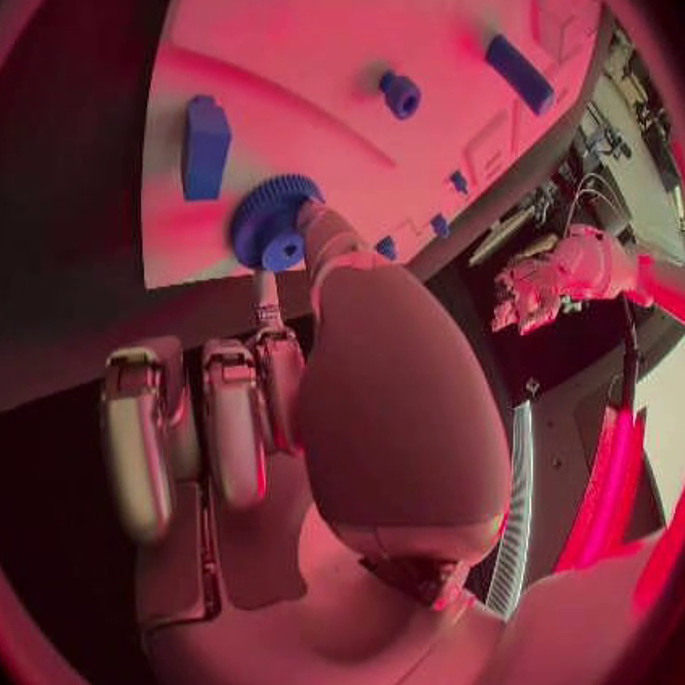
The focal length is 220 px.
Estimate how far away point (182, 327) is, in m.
0.18
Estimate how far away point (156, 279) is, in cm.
11.2
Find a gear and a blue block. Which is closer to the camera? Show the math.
Gear: pixel (274, 221), depth ≈ 11.0 cm
Blue block: pixel (206, 146), depth ≈ 4.9 cm
Comparison: 4.9 < 11.0
Closer to the camera: blue block
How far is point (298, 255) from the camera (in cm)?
13.5
